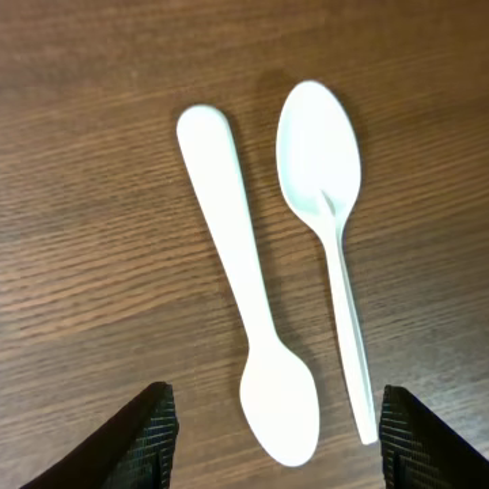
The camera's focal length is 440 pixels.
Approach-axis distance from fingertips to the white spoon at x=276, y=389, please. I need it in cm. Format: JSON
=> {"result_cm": 7.9}
